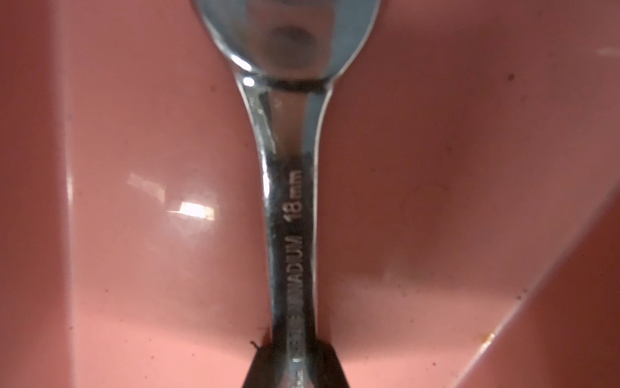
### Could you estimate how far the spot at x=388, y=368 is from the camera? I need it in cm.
9.6 centimetres.

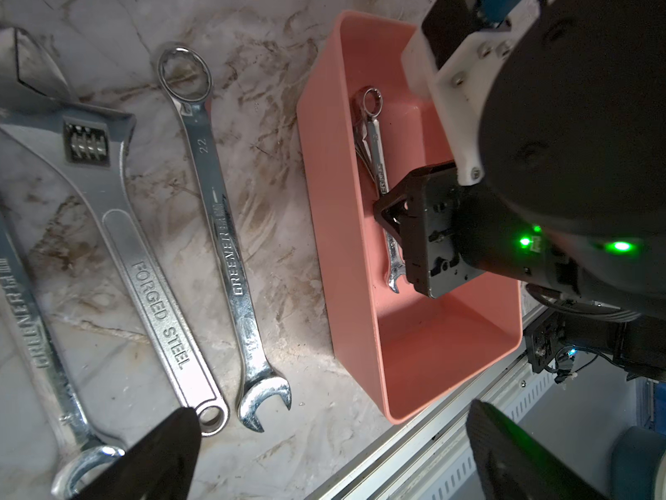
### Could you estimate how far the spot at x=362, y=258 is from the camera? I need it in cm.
16.6 centimetres.

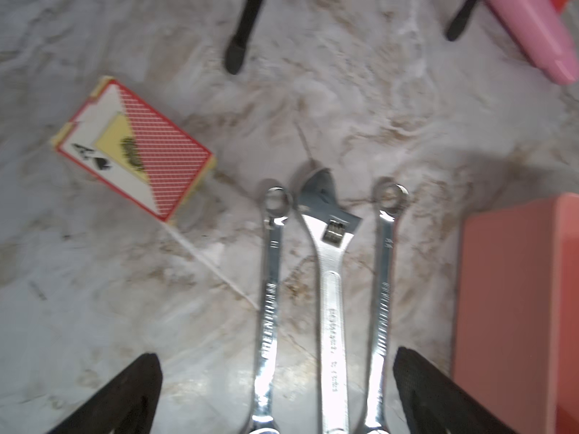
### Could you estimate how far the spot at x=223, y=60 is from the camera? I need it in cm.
21.5 centimetres.

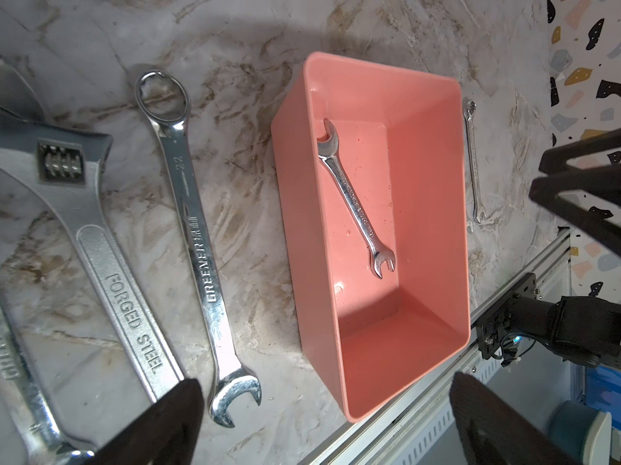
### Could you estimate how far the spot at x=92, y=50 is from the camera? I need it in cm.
17.4 centimetres.

